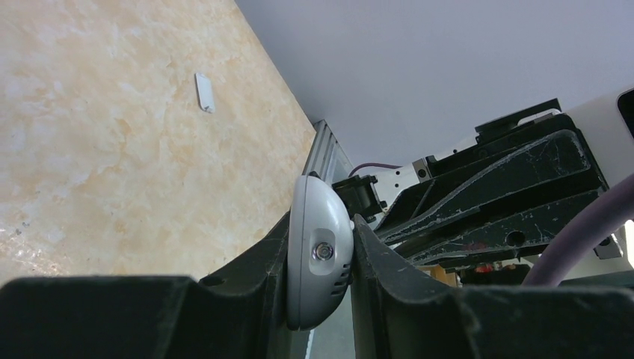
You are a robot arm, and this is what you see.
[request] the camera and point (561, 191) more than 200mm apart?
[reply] no
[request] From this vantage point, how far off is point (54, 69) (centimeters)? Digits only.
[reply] 30.7
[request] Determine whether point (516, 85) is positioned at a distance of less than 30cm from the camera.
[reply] no
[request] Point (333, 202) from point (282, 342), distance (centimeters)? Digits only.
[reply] 4.2
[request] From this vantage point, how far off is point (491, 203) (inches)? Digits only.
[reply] 6.6
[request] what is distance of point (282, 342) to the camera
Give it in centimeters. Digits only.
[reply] 9.1
